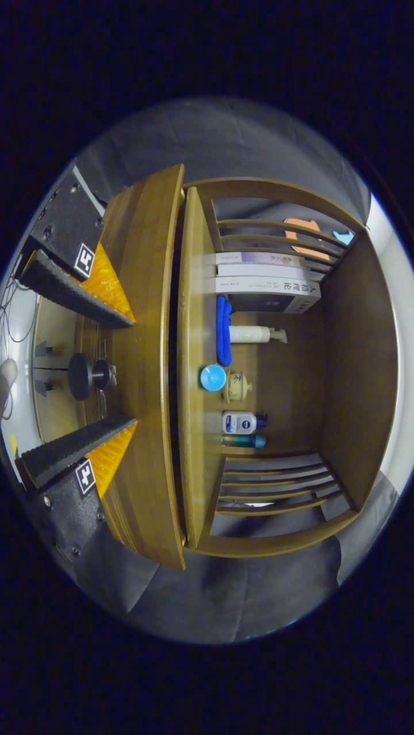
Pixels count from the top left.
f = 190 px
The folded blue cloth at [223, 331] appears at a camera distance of 39 cm.
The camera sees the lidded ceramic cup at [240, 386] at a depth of 45 cm.
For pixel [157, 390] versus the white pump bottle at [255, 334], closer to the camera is pixel [157, 390].
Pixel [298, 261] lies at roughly 33 cm from the camera.
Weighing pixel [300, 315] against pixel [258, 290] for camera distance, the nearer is pixel [258, 290].
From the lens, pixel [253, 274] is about 35 cm away.
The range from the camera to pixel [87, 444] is 7 cm.
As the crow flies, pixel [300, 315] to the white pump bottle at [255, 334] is 20 cm.
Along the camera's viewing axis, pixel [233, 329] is 48 cm out.
